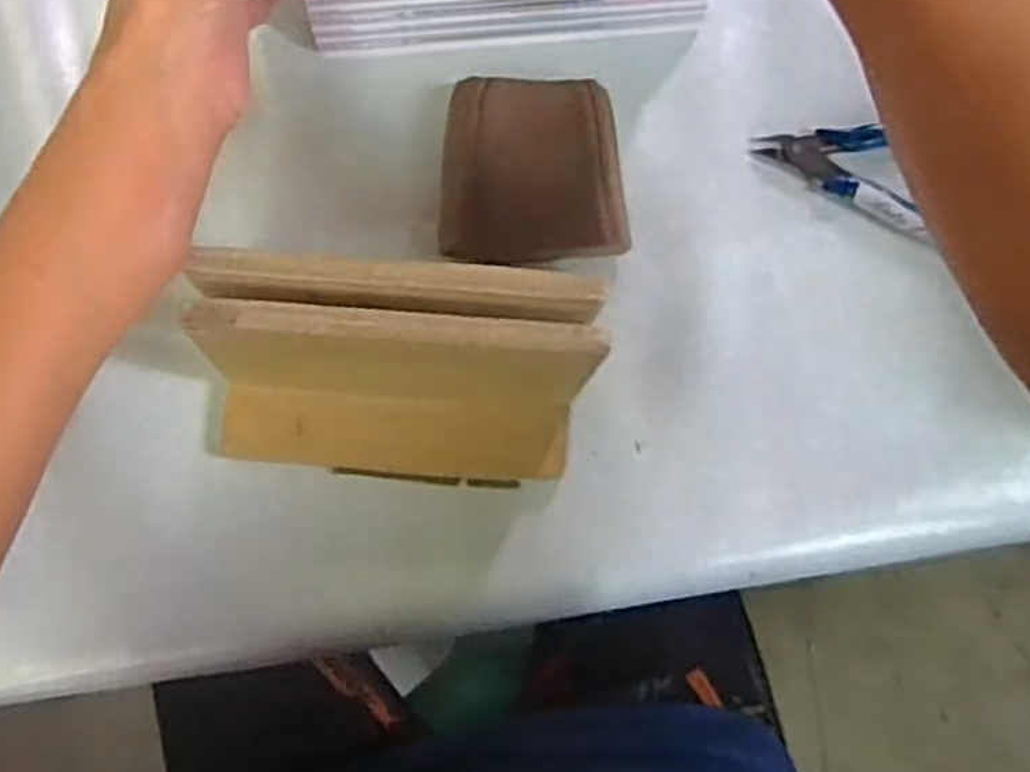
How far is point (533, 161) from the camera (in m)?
0.449
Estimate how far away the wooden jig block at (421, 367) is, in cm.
39.1
